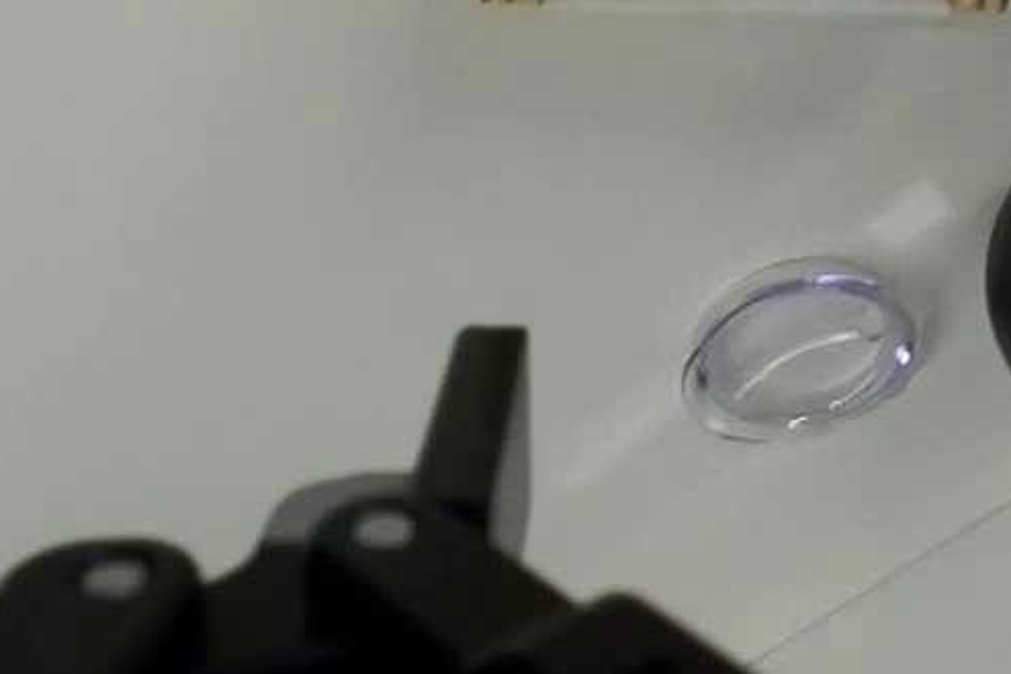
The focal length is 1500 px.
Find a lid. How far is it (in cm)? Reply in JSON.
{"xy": [801, 357], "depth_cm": 51.6}
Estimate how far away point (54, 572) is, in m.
0.107
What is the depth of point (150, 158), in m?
0.421
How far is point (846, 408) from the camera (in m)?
0.538
